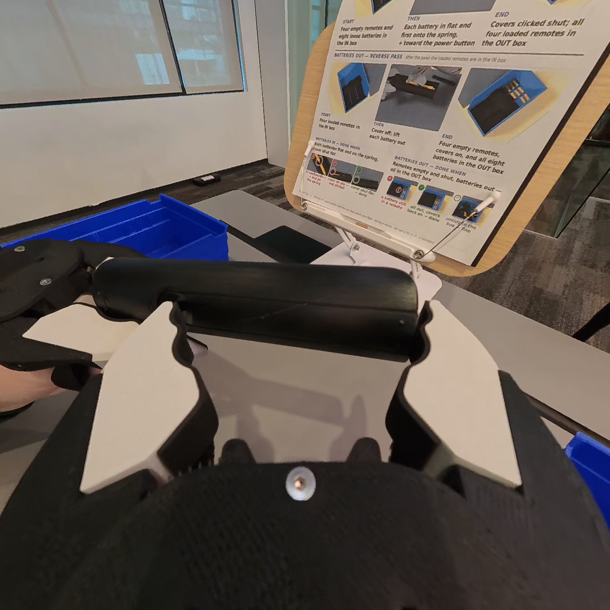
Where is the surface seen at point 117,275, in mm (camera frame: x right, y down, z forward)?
(-105, -17, 143)

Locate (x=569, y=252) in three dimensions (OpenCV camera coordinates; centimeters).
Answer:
(198.1, -39.4, 191.6)

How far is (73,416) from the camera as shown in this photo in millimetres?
67

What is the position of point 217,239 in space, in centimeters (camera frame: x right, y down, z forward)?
(-14.6, -11.0, 42.6)

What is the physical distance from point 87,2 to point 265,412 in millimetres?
3118

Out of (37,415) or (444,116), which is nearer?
(444,116)

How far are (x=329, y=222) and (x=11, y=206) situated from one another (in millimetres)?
2837

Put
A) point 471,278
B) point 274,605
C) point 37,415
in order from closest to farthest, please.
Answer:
1. point 274,605
2. point 37,415
3. point 471,278

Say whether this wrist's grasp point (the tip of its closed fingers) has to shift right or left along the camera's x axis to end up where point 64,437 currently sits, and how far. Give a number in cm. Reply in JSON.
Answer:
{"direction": "left", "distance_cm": 5.7}

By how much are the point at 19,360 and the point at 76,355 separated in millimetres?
25

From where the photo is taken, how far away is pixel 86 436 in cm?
6.2

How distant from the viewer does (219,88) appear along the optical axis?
2.679 m

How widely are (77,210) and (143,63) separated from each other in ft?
4.512

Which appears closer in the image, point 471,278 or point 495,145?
point 495,145

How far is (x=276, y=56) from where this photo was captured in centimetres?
263.5

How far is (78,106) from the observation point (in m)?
1.975

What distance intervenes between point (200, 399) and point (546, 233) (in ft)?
9.685

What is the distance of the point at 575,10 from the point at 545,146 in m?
0.098

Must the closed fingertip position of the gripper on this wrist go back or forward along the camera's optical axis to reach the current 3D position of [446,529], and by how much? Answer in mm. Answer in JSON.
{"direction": "back", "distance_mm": 101}

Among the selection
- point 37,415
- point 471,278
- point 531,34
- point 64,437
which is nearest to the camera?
point 64,437

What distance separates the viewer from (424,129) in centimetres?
29.3

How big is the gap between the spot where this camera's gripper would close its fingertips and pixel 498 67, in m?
0.305

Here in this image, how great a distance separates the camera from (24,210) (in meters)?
2.011

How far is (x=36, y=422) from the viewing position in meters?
0.299

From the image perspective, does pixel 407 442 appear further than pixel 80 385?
No

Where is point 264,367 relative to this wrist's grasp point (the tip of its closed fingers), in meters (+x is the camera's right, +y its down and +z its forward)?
(-0.055, 0.093, 0.211)

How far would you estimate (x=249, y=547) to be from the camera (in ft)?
0.139
